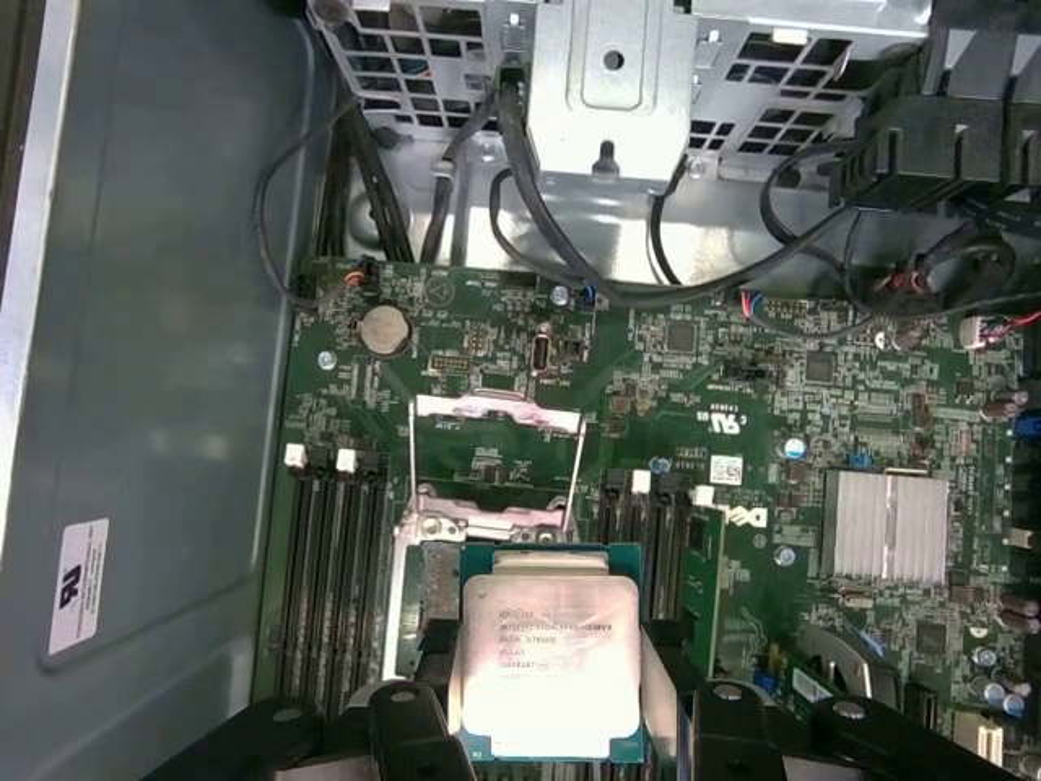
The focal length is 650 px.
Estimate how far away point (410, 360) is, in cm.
26.9
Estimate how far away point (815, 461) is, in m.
0.264
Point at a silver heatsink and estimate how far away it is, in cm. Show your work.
Position in the image: (884, 519)
Opposite edges: (824, 523), (948, 532)
Apparent span = sqrt((948 - 824)**2 + (532 - 523)**2) = 124 px
True span ~ 4.6 cm
Distance from the camera = focal length * true span / apparent span = 650 * 4.6 / 124 = 24.1 cm
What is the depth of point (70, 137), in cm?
12.7
